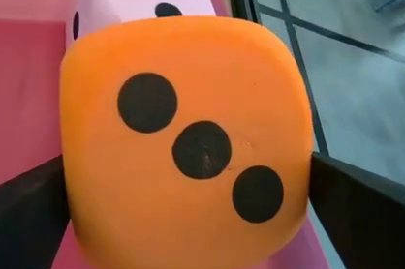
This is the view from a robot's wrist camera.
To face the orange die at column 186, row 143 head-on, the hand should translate 0.5 cm to the left and 1.8 cm up.
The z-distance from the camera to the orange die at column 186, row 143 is 8.4 cm.
